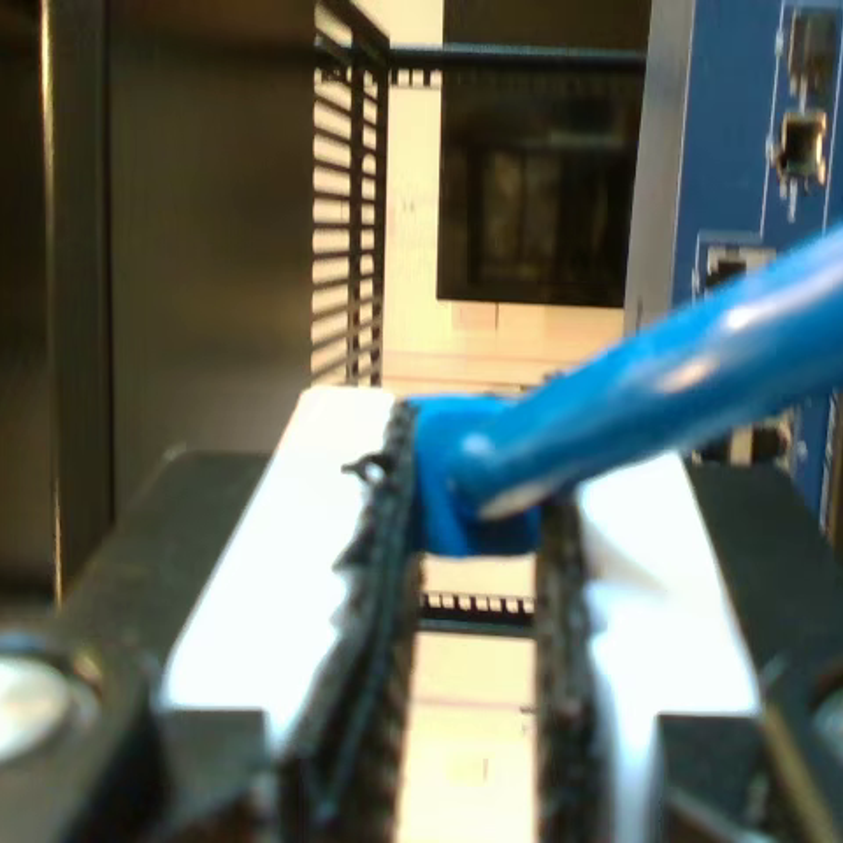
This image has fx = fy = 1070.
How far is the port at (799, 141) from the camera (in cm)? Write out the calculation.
True size ≈ 1.7 cm
Endpoints: (799, 111), (799, 180)
Size in pixels = 180 − 111 = 69 px
Distance = focal length × true size / size in pixels = 1070 × 1.7 / 69 = 26.4 cm
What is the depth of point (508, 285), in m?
2.61
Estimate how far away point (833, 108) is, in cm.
26.9
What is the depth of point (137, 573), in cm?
7.8
